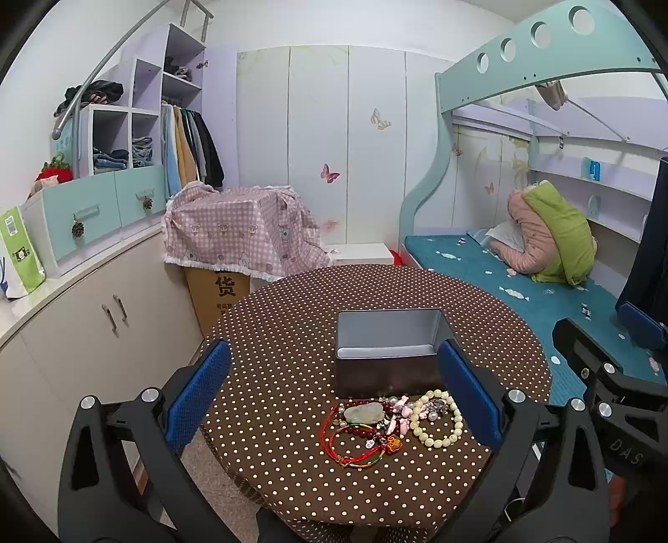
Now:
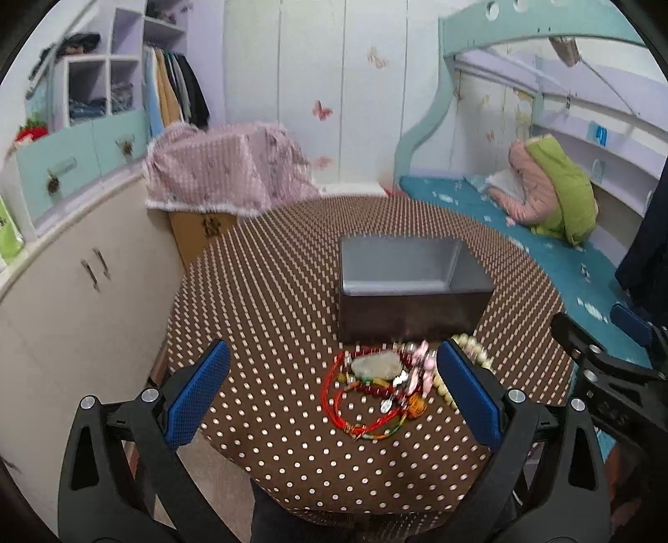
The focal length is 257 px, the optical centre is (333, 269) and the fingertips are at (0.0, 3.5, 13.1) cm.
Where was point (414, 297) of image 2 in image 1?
[398, 359]
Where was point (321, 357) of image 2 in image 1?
[321, 406]
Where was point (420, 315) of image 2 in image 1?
[402, 373]
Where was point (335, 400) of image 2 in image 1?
[329, 439]
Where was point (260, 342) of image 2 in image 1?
[273, 394]
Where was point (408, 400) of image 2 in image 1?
[387, 439]
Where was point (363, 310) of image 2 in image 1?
[355, 370]
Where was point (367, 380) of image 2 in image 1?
[356, 424]
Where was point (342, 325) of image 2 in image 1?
[338, 382]
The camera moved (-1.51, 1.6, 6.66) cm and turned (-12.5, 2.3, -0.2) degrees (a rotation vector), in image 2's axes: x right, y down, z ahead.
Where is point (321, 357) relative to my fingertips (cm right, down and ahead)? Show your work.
In image 1: (321, 406)
Lens distortion: too large to triangulate
Depth by eye ≈ 22.7 cm
Right of the camera ≈ -1.1 cm
Down from the camera ≈ 8.1 cm
Offset = (right, down, depth) - fingertips = (-1.1, 8.1, 22.7) - (0.0, 3.5, 13.1) = (-1.1, 4.6, 9.6) cm
Is that point where the fingertips would close? no
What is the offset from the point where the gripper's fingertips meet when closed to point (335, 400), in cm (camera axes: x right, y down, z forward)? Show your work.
In image 1: (329, 439)
Lens distortion: too large to triangulate
Depth by eye ≈ 18.9 cm
Right of the camera ≈ 0.1 cm
Down from the camera ≈ 10.7 cm
Offset = (right, down, depth) - fingertips = (0.1, 10.7, 18.9) - (0.0, 3.5, 13.1) = (0.1, 7.2, 5.8) cm
Is that point where the fingertips would close? no
